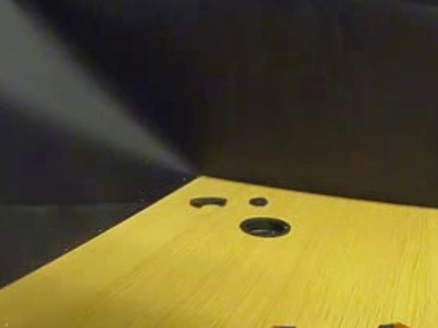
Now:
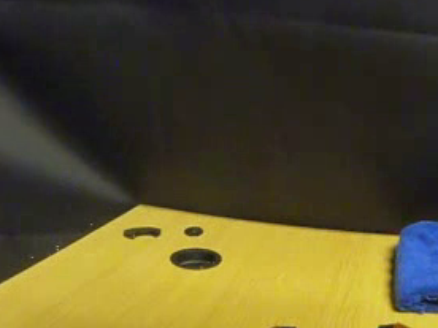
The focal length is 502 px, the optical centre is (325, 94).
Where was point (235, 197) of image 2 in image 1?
[300, 170]
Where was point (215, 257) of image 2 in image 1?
[283, 226]
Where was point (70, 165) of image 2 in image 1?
[135, 136]
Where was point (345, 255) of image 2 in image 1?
[408, 227]
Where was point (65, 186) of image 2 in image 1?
[129, 156]
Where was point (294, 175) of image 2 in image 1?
[362, 148]
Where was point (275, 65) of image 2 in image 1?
[353, 41]
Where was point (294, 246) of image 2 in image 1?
[358, 218]
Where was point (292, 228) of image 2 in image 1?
[355, 202]
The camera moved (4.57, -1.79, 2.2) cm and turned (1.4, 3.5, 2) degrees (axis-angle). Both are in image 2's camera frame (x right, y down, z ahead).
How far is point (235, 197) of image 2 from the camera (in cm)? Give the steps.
In image 1: (300, 170)
Lens distortion: too large to triangulate
Depth by eye: about 58.8 cm
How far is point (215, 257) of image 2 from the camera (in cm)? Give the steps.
In image 1: (283, 226)
Lens distortion: too large to triangulate
Depth by eye: about 50.0 cm
